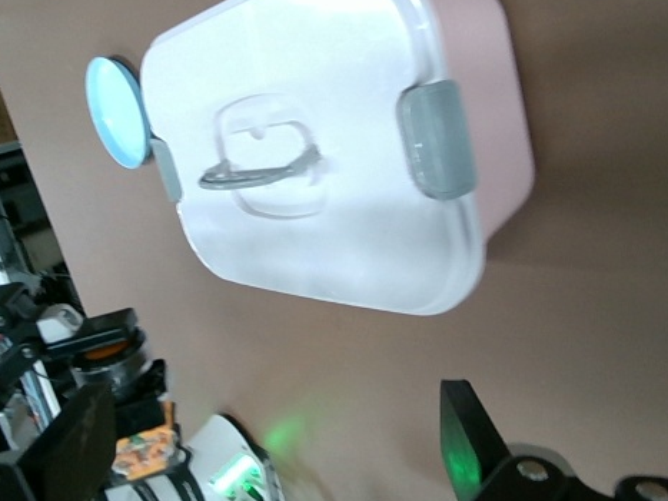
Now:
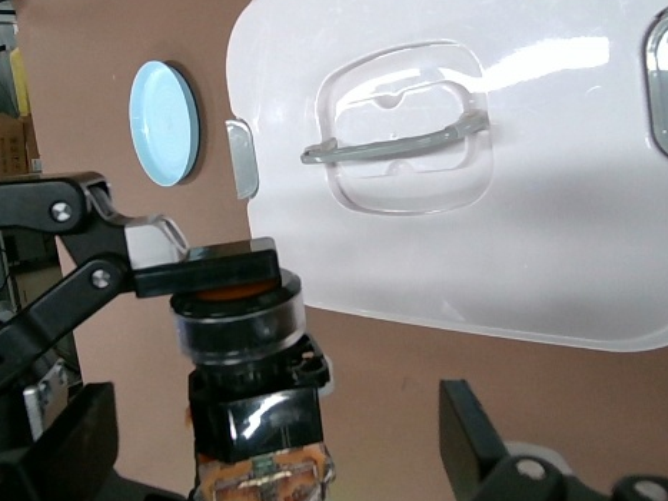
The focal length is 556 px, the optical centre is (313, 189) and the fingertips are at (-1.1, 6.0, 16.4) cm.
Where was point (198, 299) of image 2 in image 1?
[85, 358]
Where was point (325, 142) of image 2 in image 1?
[220, 163]
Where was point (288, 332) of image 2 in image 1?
[141, 365]
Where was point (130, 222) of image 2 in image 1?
[40, 318]
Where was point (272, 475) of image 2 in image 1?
[142, 444]
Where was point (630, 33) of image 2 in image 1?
[389, 104]
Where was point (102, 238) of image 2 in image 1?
[25, 329]
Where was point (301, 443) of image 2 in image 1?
[154, 426]
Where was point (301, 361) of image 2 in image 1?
[154, 379]
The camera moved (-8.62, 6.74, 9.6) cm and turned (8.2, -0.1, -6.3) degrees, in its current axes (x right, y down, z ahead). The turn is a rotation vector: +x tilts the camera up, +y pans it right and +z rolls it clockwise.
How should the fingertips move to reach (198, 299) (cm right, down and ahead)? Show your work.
Same point in image 1: (85, 358)
Lens distortion: small
Without the rotation = (85, 358) rotated by (-8.2, 0.1, 6.3) degrees = (52, 421)
Shift in x = 52 - 198 = -146 px
Pixels from centre = 52 - 313 = -261 px
Depth = (focal length * move right - pixels from centre * move ahead) / shift = (556 * (-8.62) - (-261) * 9.6) / (-146) = (-4792.72 - (-2505.6)) / (-146) = -2287.12 / (-146) = 15.7 cm
Right of the camera = (x - centre x) * depth / focal length = (198 - 313) * 15.7 / 556 = -3.2 cm
Down from the camera = (y - centre y) * depth / focal length = (299 - 189) * 15.7 / 556 = 3.1 cm
Offset = (right, down, depth) - fingertips = (-3.2, 3.1, 15.7) - (-1.1, 6.0, 16.4) = (-2.1, -2.9, -0.7) cm
If I closed now, would that point be between the fingertips? no
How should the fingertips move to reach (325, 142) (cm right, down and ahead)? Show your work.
Same point in image 1: (220, 163)
Lens distortion: small
Without the rotation = (220, 163) rotated by (-8.2, 0.1, 6.3) degrees = (220, 233)
Shift in x = 220 - 325 = -105 px
Pixels from centre = 220 - 313 = -93 px
Depth = (focal length * move right - pixels from centre * move ahead) / shift = (556 * (-8.62) - (-93) * 9.6) / (-105) = (-4792.72 - (-892.8)) / (-105) = -3899.92 / (-105) = 37.1 cm
Right of the camera = (x - centre x) * depth / focal length = (325 - 313) * 37.1 / 556 = 0.8 cm
Down from the camera = (y - centre y) * depth / focal length = (142 - 189) * 37.1 / 556 = -3.1 cm
Offset = (right, down, depth) - fingertips = (0.8, -3.1, 37.1) - (-1.1, 6.0, 16.4) = (1.9, -9.1, 20.7) cm
If I closed now, would that point be between the fingertips? no
